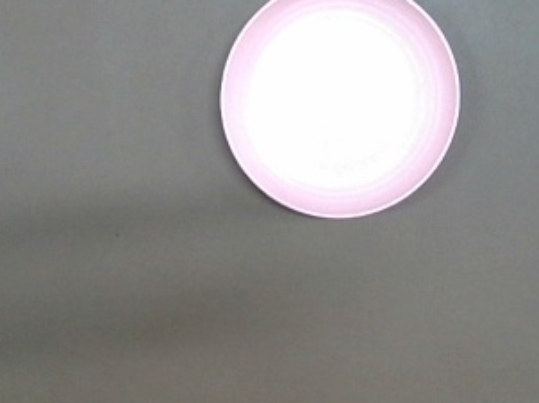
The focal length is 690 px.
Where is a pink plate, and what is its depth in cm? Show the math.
Position in the image: (339, 98)
Opposite edges: (222, 97), (459, 97)
Size in the image = 459 − 222 = 237 px
Physical size ≈ 19.6 cm
Distance = focal length × physical size ÷ size in the image = 690 × 19.6 ÷ 237 = 57.1 cm
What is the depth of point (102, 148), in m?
0.605
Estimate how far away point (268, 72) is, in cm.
57.9
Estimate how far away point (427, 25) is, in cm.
56.1
